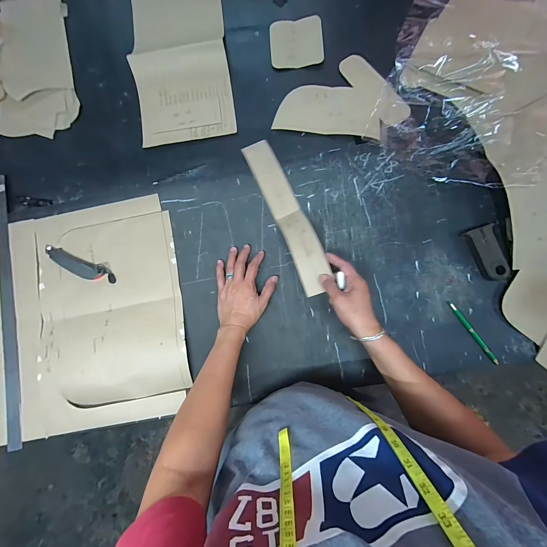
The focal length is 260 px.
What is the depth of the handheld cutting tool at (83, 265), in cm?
57.6
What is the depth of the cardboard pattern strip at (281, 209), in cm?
56.4
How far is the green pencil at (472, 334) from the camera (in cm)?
51.9
